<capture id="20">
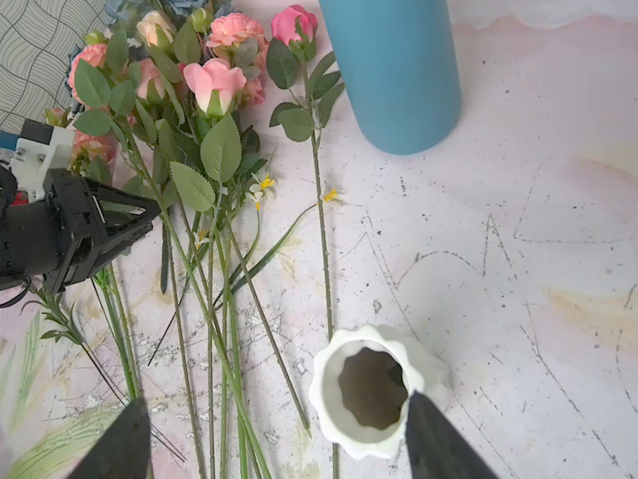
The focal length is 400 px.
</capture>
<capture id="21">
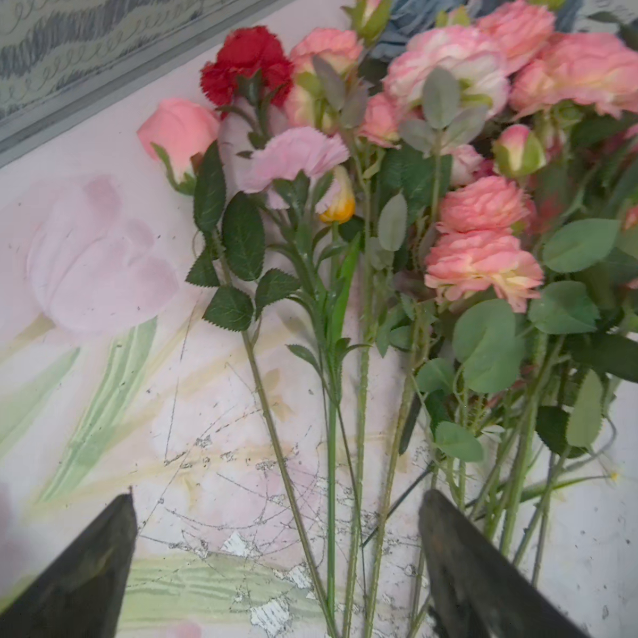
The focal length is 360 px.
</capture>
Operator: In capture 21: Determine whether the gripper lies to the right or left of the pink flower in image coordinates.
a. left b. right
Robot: a
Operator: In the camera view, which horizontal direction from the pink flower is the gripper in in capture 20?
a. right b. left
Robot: a
